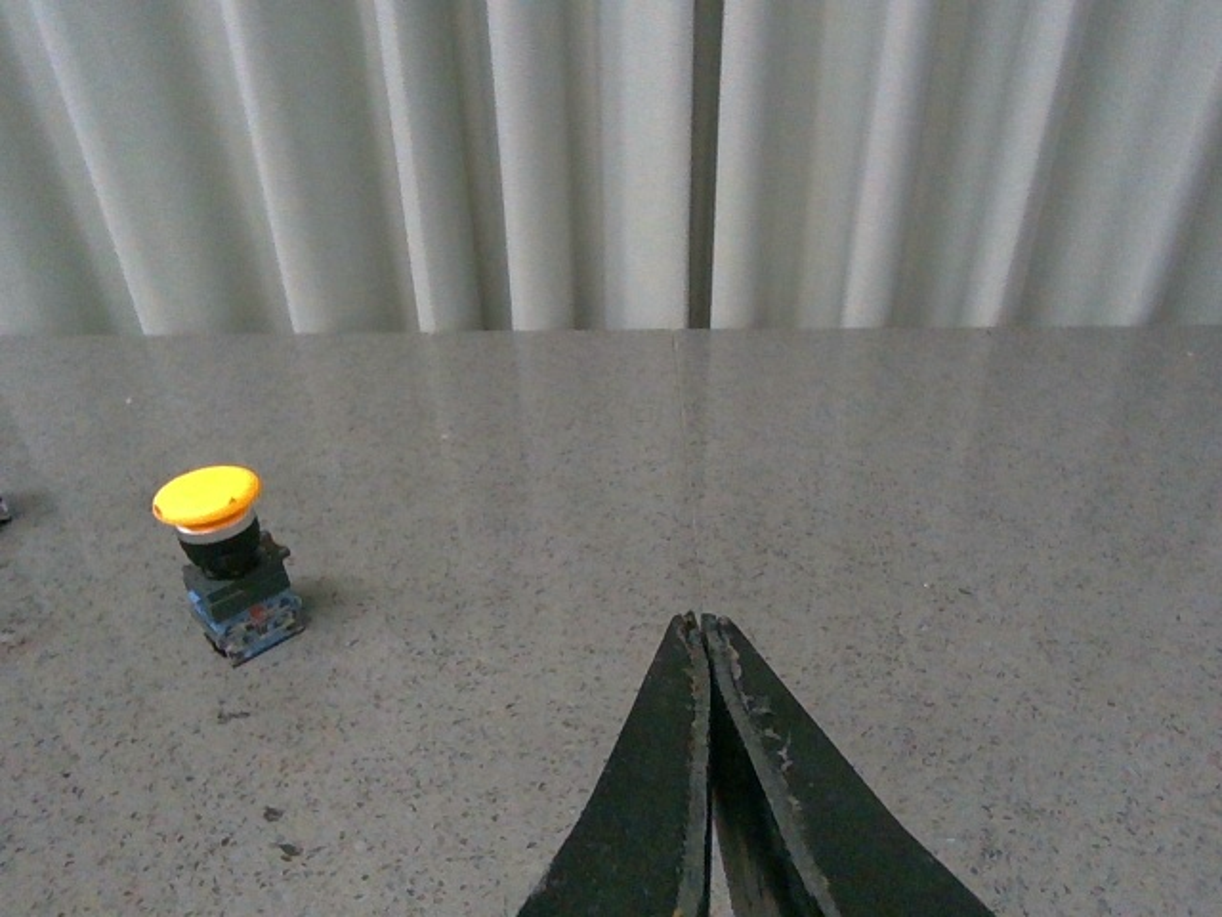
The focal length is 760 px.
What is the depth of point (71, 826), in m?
0.25
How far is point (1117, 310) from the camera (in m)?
0.67
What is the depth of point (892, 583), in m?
0.36
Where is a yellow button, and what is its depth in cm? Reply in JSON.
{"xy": [205, 497], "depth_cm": 28.7}
